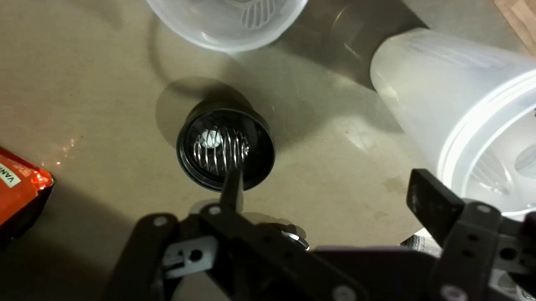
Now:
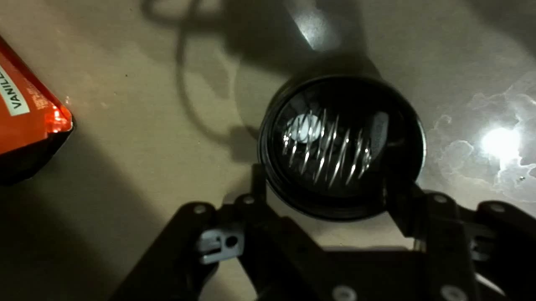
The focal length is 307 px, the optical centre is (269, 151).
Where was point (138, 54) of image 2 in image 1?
[86, 121]
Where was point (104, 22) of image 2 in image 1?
[55, 107]
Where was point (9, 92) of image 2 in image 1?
[3, 172]
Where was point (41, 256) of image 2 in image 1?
[57, 284]
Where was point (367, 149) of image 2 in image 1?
[246, 142]
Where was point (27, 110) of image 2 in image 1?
[19, 180]
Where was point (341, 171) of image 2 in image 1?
[238, 159]
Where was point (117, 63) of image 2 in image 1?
[72, 130]
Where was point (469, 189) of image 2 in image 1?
[323, 147]
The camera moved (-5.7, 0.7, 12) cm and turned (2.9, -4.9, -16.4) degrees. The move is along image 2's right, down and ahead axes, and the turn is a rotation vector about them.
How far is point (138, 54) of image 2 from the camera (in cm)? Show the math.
Match in image 1: (86, 121)
Lens distortion: small
Without the rotation = (86, 121) rotated by (-2.9, 4.9, 16.4) degrees = (133, 93)
Parallax in y = 93 − 54 = 39 px
Pixels from centre = 93 − 151 = -58 px
Depth = (focal length × move down − pixels from centre × move ahead) ÷ parallax = (307 × 0.7 − (-58) × 12) ÷ 39 = (214.9 − (-696)) ÷ 39 = 910.9 ÷ 39 = 23.4 cm
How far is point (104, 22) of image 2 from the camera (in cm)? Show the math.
Match in image 1: (55, 107)
Lens distortion: small
Without the rotation = (55, 107) rotated by (-2.9, 4.9, 16.4) degrees = (111, 73)
Parallax in y = 73 − 22 = 51 px
Pixels from centre = 73 − 151 = -78 px
Depth = (focal length × move down − pixels from centre × move ahead) ÷ parallax = (307 × 0.7 − (-78) × 12) ÷ 51 = (214.9 − (-936)) ÷ 51 = 1150.9 ÷ 51 = 22.6 cm
